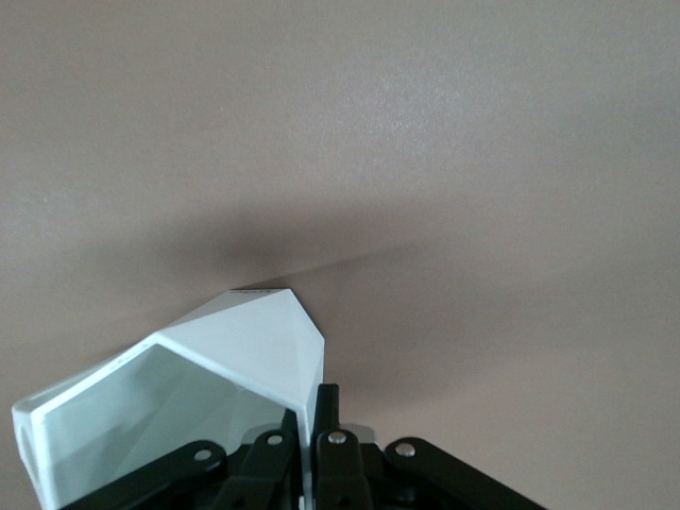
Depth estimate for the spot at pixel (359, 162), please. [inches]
Roughly 7.6 in.

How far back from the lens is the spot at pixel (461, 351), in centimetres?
The depth is 21.2 cm.

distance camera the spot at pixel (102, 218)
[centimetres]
Estimated at 19.9 cm.

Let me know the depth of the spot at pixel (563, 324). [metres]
The depth is 0.207 m.

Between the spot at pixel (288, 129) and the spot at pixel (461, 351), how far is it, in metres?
roughly 0.140 m

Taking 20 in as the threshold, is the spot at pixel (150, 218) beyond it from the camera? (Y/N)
N

